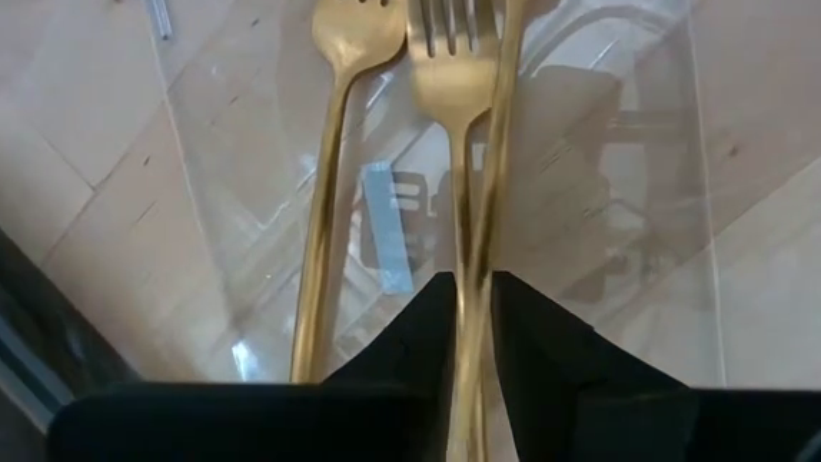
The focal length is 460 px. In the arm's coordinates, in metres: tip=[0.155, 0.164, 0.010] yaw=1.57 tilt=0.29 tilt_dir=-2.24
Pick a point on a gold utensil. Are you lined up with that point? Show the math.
Gold utensil: at (501, 119)
Where the gripper would land: (481, 264)
Error right in the picture ≈ 0.005 m
Error up in the picture ≈ 0.040 m
Picture right, in the arm's axes = (cos(yaw), sin(yaw)) = (cos(1.57), sin(1.57)) = (0.001, 1.000)
Picture up, in the arm's axes = (-sin(yaw), cos(yaw)) = (-1.000, 0.001)
Move = error right * picture right + error up * picture up = 0.005 * (0.001, 1.000) + 0.040 * (-1.000, 0.001) = (-0.040, 0.005) m
Target = tip + move = (0.155, 0.164) + (-0.040, 0.005) = (0.115, 0.169) m
Length of the move = sqrt((-0.040)^2 + 0.005^2) = 0.040 m
Lined up (within 0.02 m)? 0.040 >= 0.02, so no
